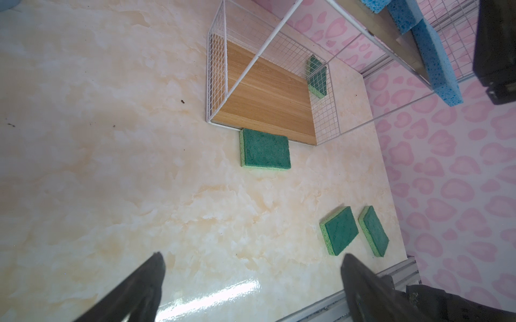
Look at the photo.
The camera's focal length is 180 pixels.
Prompt: Estimate how far from the lens the blue sponge at [443, 79] is.
Response: about 235mm

Prompt: Hey, how wide's the dark green sponge at [264, 148]?
Response: about 73mm

